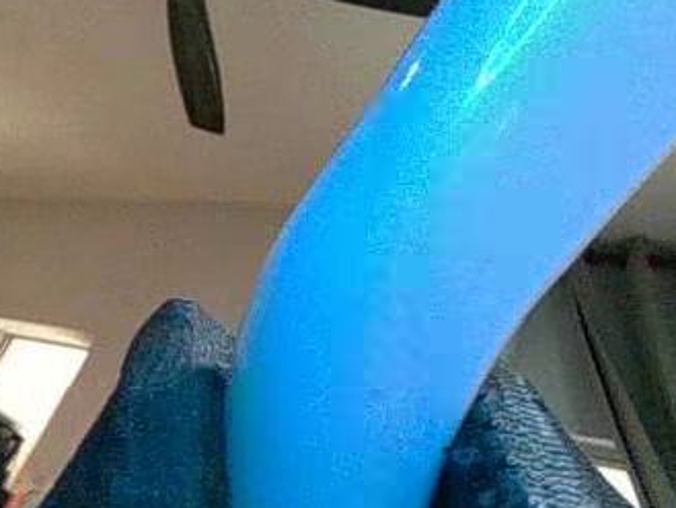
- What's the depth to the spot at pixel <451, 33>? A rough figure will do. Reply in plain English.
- About 71 mm.
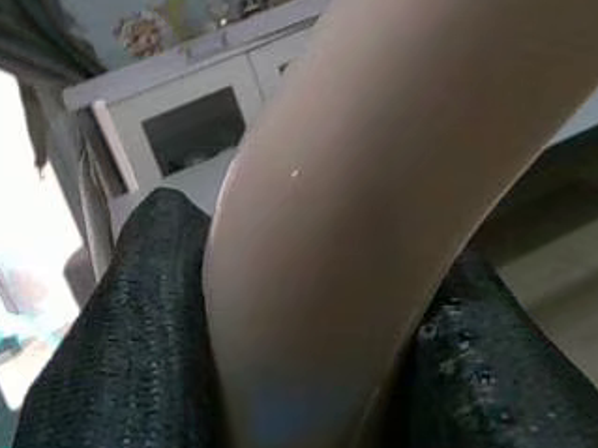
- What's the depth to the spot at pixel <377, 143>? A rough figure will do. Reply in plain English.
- About 61 mm.
